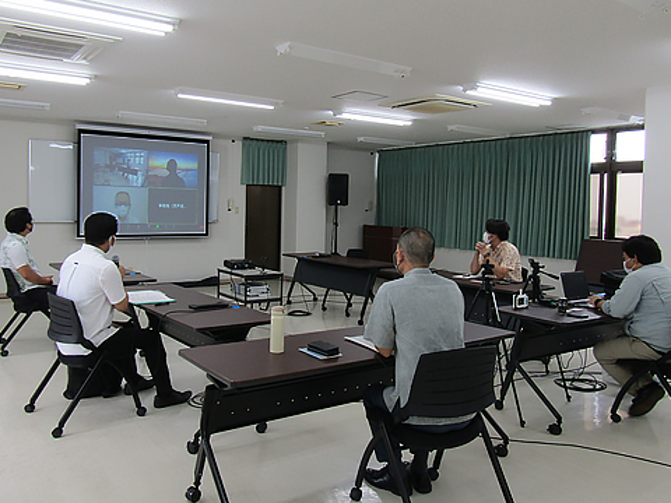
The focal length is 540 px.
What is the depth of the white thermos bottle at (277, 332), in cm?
260.5
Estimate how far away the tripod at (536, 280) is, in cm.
415.4
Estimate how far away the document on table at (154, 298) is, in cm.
385.4
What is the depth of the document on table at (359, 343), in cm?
282.8
